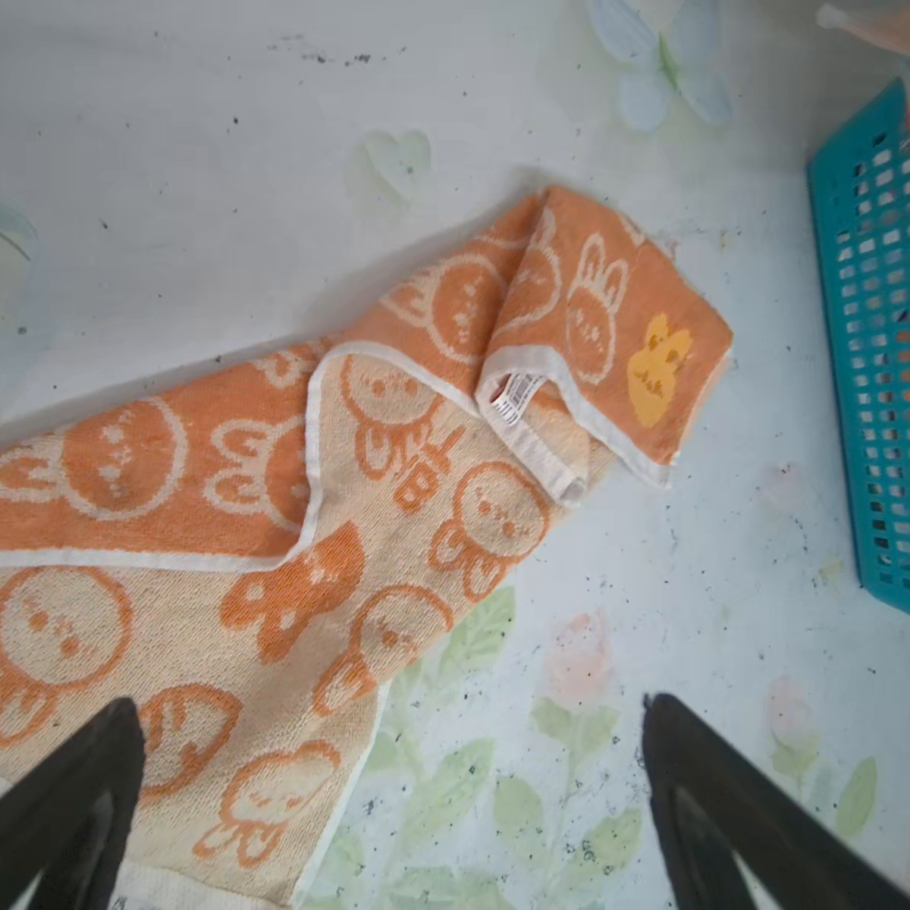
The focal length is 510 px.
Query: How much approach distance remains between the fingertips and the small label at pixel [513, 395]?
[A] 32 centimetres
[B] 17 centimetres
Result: B
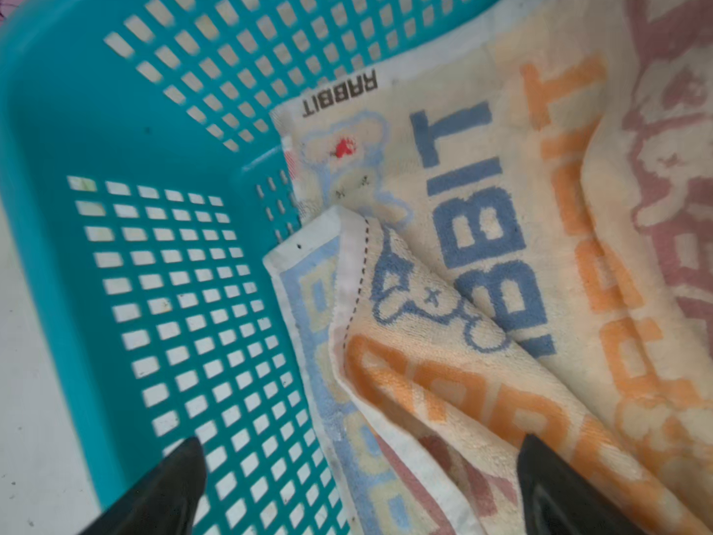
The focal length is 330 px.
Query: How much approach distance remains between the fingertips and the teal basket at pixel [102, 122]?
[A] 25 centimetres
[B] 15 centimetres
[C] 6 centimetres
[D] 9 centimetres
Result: D
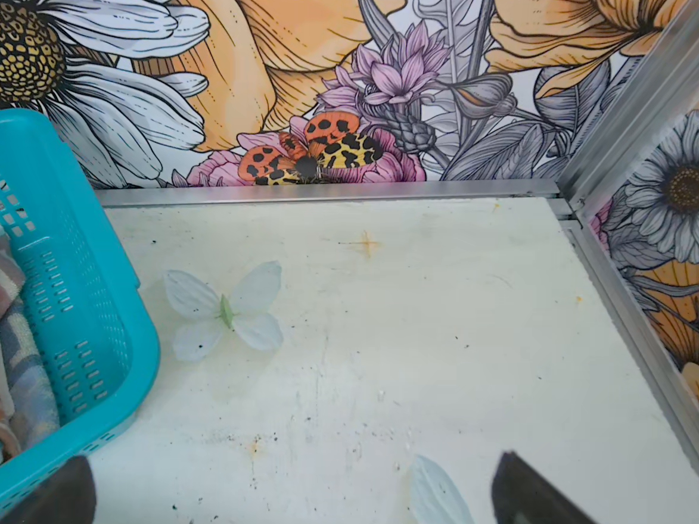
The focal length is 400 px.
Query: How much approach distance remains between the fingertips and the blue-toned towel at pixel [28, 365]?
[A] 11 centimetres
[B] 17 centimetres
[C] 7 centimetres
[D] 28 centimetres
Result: B
